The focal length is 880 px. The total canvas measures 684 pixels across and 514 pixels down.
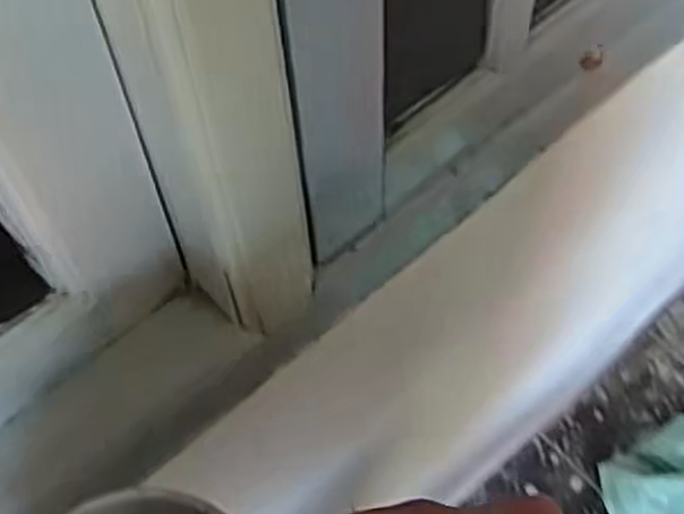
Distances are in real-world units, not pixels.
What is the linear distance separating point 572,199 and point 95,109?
0.61m

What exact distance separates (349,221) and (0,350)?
189 millimetres

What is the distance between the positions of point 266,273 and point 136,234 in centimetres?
6.7

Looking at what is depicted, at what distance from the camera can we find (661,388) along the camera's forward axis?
161.5 centimetres

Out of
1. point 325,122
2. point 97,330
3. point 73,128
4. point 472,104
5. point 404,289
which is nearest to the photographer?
point 73,128

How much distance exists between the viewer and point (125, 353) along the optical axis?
1.630 feet

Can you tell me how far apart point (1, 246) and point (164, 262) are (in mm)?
93

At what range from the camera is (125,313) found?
1.557 ft

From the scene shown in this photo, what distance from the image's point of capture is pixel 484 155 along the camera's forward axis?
1.824 feet

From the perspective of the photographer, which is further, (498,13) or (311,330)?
(311,330)

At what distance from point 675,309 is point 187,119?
1.56 m

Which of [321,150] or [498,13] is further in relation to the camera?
[498,13]

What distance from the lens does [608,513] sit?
1.46 m

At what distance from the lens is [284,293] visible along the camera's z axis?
0.49m

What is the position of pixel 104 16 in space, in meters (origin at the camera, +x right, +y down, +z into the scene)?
(-0.084, -0.085, 0.328)

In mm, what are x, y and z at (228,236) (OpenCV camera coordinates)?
(-51, -9, 408)

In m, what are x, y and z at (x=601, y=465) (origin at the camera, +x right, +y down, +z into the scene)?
(0.445, 0.358, 1.455)

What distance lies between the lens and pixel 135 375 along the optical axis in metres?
0.50

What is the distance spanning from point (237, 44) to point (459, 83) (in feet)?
0.68

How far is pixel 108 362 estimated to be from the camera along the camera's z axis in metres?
0.49

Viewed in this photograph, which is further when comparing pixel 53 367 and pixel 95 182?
pixel 53 367

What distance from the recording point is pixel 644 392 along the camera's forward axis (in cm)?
161.6

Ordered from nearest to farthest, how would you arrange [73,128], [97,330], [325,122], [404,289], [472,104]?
[73,128]
[325,122]
[97,330]
[472,104]
[404,289]
